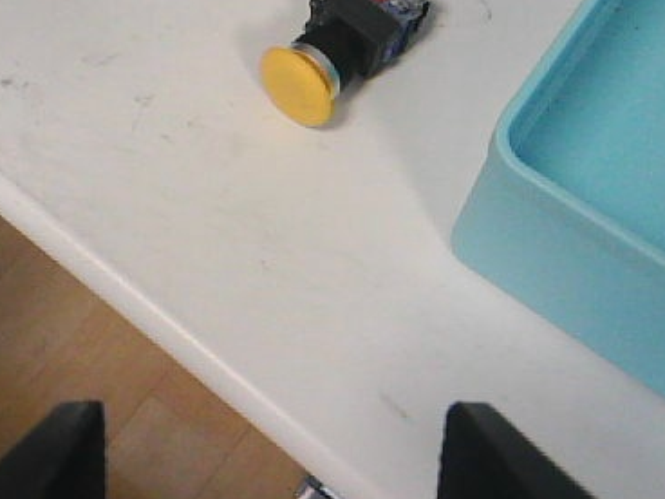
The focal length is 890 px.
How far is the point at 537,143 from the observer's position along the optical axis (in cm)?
39.7

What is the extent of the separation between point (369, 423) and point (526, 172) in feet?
0.41

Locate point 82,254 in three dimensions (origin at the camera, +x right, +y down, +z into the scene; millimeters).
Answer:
(-104, 2, 365)

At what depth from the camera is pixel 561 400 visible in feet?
1.21

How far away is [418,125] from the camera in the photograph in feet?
1.32

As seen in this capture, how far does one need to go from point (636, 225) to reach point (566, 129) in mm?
51

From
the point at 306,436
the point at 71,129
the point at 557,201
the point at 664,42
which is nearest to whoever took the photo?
the point at 557,201

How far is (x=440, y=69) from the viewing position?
0.41 m

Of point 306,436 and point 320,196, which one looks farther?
point 320,196

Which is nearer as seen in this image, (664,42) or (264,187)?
(264,187)

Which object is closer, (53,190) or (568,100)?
(53,190)

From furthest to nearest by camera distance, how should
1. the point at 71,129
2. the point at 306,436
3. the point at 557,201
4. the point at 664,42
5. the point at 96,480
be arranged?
the point at 664,42, the point at 71,129, the point at 306,436, the point at 557,201, the point at 96,480

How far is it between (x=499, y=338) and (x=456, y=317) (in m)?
0.02

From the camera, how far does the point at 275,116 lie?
394mm

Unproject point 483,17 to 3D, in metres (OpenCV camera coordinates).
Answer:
(0.070, -0.109, 0.425)

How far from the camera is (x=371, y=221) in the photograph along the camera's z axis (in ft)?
1.26

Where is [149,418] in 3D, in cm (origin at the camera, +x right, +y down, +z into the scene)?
(-26.2, 24.1, 125.5)

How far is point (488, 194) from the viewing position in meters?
0.31

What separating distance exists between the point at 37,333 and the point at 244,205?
0.80m

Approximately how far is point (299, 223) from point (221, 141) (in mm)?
50

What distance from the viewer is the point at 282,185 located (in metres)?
0.38

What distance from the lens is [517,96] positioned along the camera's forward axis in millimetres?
290
